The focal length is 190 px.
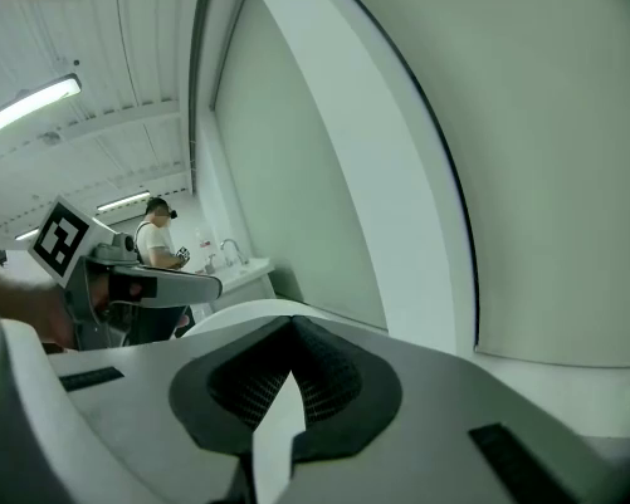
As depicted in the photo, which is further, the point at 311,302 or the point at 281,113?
the point at 311,302

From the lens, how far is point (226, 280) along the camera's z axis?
1.14m

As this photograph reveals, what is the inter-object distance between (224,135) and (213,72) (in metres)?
0.66

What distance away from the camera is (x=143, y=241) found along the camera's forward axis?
127.6cm

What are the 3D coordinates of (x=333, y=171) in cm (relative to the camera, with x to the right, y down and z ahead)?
(8.1, -32.1, 72.0)

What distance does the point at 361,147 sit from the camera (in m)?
0.41

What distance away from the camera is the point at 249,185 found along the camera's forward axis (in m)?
1.49

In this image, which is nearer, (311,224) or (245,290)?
(311,224)

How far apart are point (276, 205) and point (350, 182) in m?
0.83

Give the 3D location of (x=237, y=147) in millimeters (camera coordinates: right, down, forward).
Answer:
(-684, -926, 1434)

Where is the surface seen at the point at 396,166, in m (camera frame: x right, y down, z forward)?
(0.178, -0.176, 0.366)

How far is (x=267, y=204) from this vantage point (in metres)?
1.33

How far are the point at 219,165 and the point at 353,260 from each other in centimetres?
179.2

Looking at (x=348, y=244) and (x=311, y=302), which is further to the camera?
(x=311, y=302)

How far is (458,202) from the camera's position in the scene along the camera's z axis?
0.41m

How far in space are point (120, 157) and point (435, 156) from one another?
4126mm

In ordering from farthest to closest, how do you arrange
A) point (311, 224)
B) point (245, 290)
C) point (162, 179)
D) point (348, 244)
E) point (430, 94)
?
point (162, 179) > point (245, 290) > point (311, 224) > point (348, 244) > point (430, 94)

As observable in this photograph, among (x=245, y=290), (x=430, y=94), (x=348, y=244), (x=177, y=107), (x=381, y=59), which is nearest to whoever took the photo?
(x=381, y=59)

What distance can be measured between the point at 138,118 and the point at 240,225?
1880mm

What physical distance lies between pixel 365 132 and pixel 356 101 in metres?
0.08

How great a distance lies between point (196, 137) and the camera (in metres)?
2.16

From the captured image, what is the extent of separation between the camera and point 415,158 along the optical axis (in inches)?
12.97

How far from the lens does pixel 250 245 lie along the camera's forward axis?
6.433ft
